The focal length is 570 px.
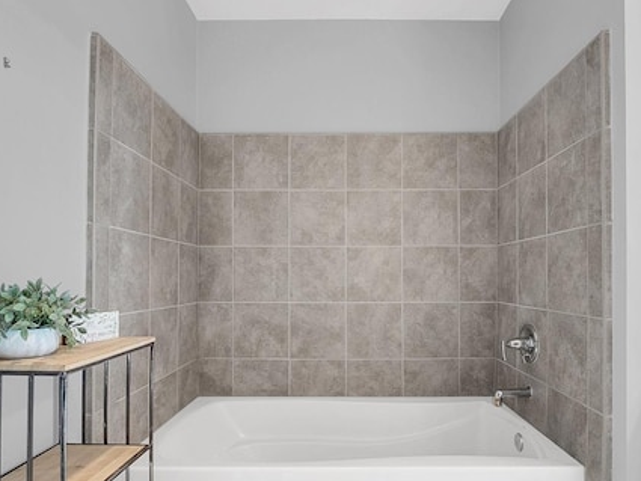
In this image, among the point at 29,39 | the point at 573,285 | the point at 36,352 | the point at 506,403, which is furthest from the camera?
the point at 506,403

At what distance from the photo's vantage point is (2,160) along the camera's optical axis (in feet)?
4.53

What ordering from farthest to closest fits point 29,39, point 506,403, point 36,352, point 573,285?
point 506,403
point 573,285
point 29,39
point 36,352

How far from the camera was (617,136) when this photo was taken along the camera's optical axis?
67.6 inches

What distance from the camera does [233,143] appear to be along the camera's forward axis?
3.00m

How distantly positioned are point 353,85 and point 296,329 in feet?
4.26

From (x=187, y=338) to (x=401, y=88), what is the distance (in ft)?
5.46

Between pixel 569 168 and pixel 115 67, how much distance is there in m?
1.62

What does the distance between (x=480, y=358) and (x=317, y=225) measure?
108 centimetres

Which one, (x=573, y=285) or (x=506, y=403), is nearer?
(x=573, y=285)

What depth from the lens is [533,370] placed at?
7.73ft

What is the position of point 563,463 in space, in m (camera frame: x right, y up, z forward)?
(0.81, -0.74, 1.83)

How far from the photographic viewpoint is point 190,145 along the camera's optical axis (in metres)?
2.86

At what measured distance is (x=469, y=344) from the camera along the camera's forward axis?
2892 millimetres

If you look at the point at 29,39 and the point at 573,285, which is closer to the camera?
the point at 29,39

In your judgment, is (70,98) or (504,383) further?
(504,383)

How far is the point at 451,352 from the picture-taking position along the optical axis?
2.90 metres

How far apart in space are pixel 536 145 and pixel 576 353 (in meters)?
0.91

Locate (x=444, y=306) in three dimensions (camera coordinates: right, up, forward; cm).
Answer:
(64, -34, 291)

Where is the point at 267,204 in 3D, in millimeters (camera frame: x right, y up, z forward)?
(-270, 184, 2972)

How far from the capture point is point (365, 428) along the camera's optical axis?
2.75 metres

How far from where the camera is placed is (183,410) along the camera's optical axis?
2604mm

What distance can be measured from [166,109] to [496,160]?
164 cm
